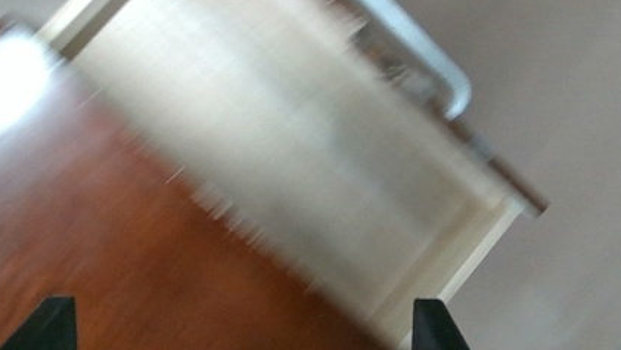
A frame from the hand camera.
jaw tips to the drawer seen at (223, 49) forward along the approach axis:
25.2 cm
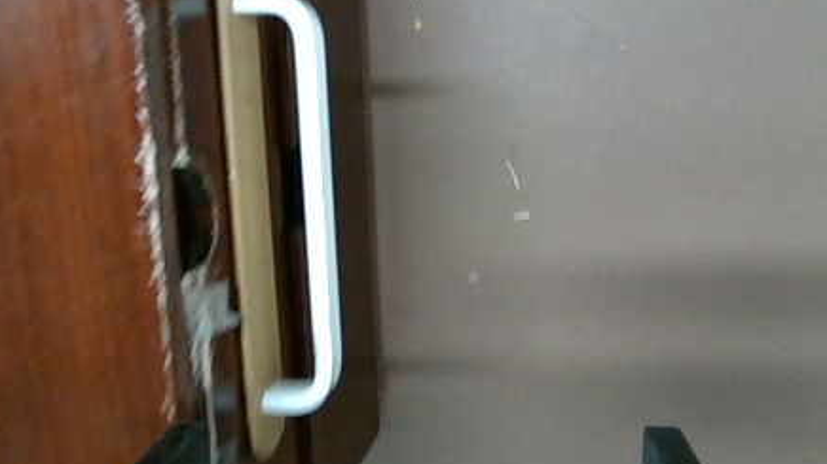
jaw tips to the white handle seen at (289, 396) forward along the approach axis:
12.2 cm
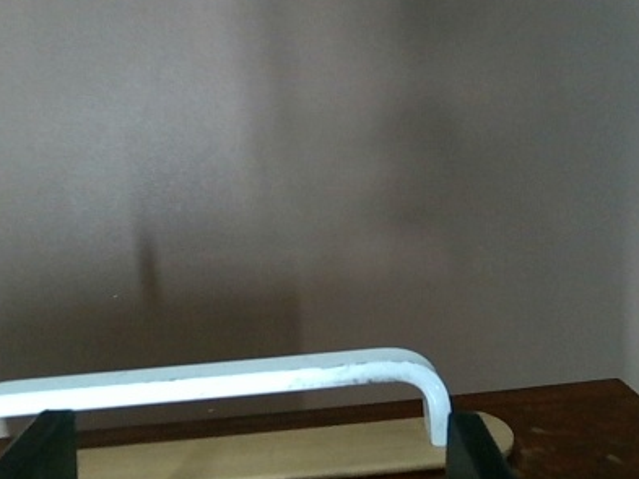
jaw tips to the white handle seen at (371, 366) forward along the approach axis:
4.0 cm
